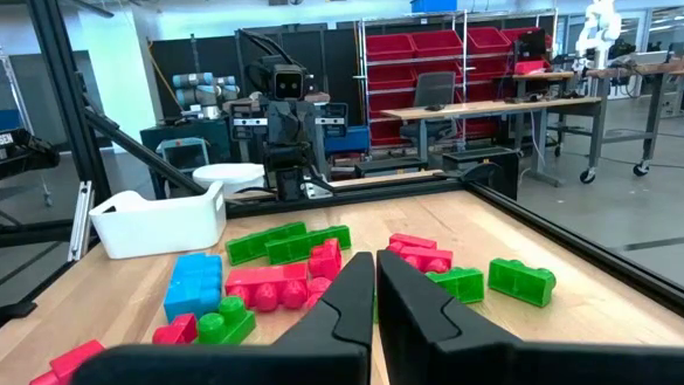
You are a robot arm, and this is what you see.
Which of these is closer to the viewer: pixel x=530, y=23 or pixel x=50, y=57? Answer: pixel x=50, y=57
Which is at a greater distance from the camera, pixel x=638, y=102 or pixel x=16, y=20? Answer: pixel x=638, y=102
I want to know how far pixel x=458, y=48 is from the camera. Use metres. A rough figure will do. Answer: 4.0
What's the depth of pixel x=143, y=100 in this frame (metres)? A rough figure will do. Answer: 4.3
Is the separation between pixel x=610, y=121 and the camera under 2 m? Answer: nope
